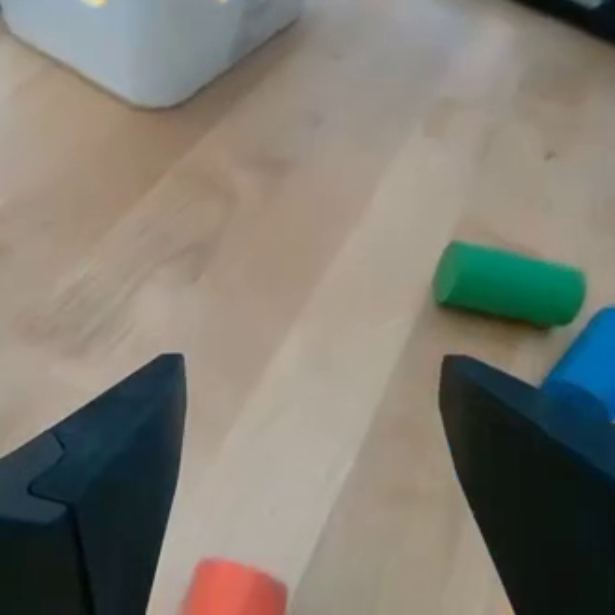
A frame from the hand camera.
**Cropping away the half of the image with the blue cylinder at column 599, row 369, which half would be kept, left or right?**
left

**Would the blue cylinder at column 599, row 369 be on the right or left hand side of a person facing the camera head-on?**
left

